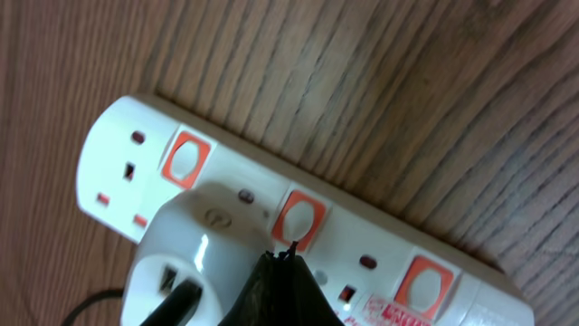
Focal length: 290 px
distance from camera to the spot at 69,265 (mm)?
205 mm
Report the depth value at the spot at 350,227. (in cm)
11.6 cm
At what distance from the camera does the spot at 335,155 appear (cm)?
13.2 cm
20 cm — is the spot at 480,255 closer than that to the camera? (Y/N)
Y
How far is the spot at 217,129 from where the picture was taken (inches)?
5.4 in
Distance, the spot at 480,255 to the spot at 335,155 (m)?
0.077 m
